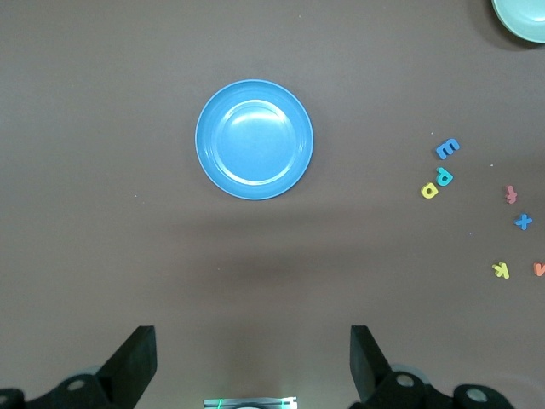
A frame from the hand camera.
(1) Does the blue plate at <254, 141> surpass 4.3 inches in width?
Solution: yes
